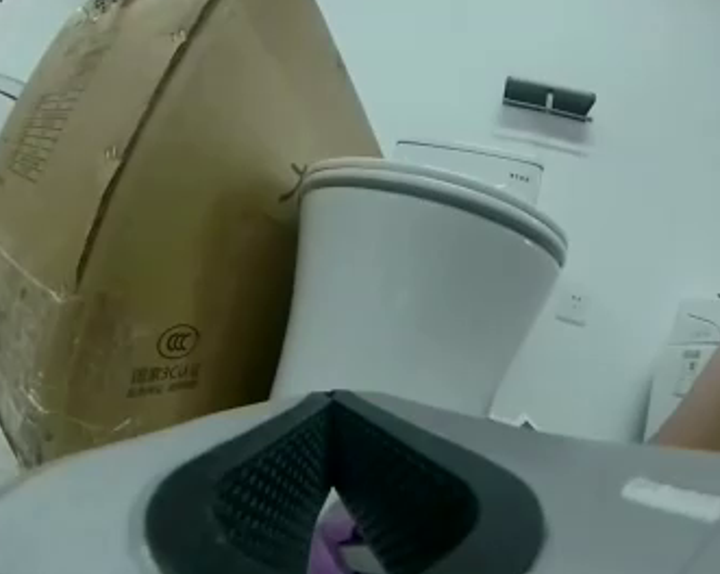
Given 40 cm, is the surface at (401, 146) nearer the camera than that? no
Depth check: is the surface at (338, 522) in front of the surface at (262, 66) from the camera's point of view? yes
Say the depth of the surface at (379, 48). around 112.0 cm
